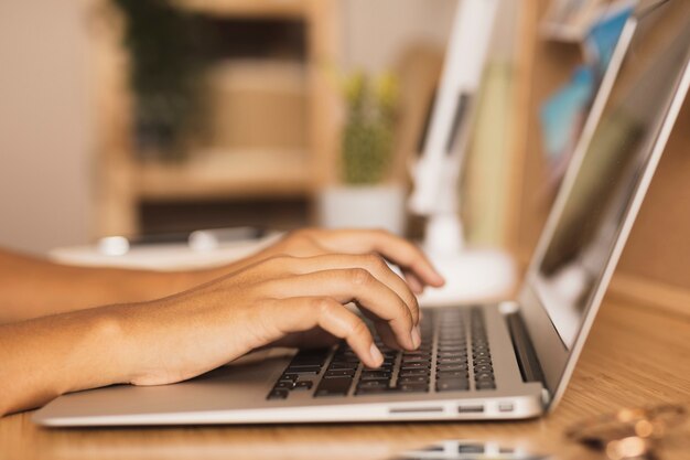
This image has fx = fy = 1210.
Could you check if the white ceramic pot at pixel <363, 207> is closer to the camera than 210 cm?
Yes.
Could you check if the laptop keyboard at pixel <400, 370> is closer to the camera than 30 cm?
No.
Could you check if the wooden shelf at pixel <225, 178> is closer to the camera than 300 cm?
Yes.
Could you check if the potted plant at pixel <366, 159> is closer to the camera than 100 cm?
No.
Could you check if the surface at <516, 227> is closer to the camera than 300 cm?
Yes.
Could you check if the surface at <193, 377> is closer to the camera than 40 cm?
No.
